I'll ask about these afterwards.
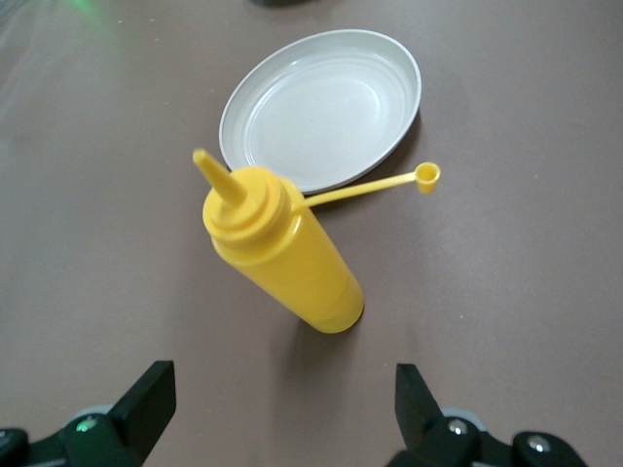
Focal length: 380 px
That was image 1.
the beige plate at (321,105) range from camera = 372mm
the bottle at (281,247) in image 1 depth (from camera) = 160mm
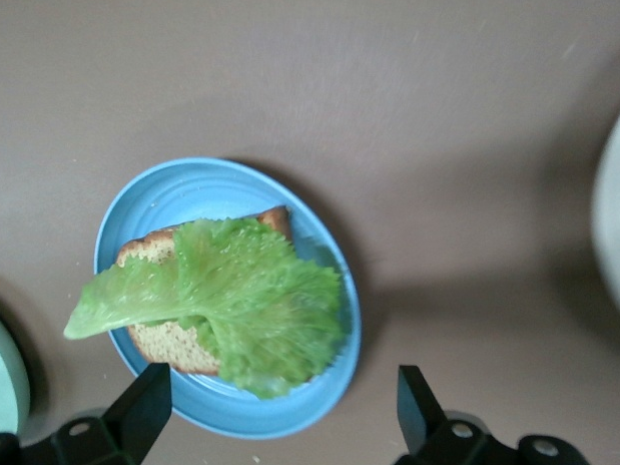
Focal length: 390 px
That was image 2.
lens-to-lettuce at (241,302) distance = 210mm
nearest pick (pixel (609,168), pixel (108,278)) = Pixel (609,168)
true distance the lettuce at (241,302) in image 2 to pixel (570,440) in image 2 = 202mm
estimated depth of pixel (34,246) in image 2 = 330mm
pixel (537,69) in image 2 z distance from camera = 179mm
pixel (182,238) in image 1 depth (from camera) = 361mm
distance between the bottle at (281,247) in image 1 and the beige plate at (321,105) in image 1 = 251mm
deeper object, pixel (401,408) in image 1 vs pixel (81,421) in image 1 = Pixel (401,408) in image 1
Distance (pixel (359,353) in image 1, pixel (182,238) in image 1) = 204mm
